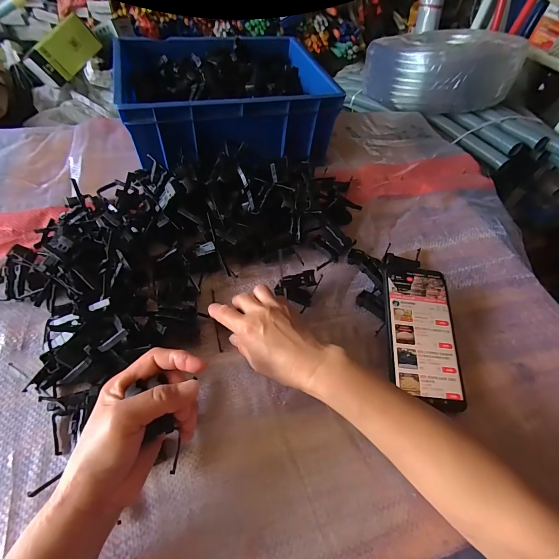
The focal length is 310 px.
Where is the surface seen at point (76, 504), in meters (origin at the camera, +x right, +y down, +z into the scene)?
(-0.127, 0.141, 0.194)

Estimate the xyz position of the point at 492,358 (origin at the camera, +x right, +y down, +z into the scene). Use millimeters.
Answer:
(256, 95, 372)

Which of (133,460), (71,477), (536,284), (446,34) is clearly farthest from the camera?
(446,34)

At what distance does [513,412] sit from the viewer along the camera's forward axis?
1.082ft

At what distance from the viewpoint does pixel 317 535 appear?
25.7 centimetres

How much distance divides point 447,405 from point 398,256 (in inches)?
8.34

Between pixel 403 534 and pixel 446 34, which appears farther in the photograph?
pixel 446 34

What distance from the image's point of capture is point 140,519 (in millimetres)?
256

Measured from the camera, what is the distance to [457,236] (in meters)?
0.490

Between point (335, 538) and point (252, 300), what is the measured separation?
0.220 m

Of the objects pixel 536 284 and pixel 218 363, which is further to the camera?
pixel 536 284

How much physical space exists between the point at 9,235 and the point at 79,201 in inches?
4.29

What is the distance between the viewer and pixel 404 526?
0.263m

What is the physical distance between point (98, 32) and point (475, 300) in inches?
63.20

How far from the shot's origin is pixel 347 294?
411 mm

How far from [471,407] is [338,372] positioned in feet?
0.571

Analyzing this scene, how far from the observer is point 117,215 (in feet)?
1.307

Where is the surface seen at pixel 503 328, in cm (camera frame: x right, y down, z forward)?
(29.0, 6.4, 40.1)

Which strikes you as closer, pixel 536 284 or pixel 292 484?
pixel 292 484

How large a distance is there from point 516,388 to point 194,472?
0.355 metres

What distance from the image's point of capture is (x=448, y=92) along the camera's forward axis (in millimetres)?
698

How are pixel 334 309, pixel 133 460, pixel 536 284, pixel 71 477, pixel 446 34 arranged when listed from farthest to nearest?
pixel 446 34
pixel 536 284
pixel 334 309
pixel 133 460
pixel 71 477

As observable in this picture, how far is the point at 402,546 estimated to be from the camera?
25.6 centimetres
